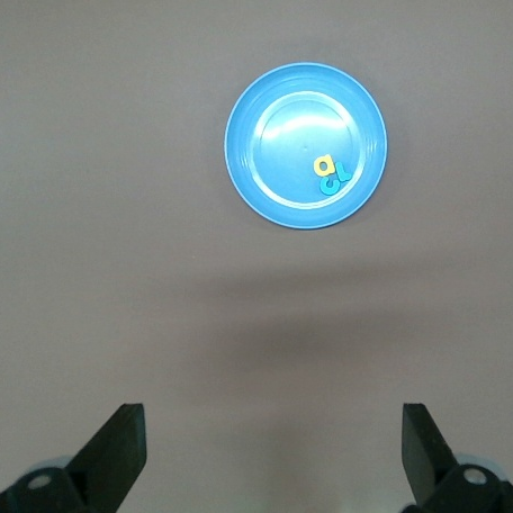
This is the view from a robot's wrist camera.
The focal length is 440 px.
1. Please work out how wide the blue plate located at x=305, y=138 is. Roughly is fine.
Around 20 cm across.
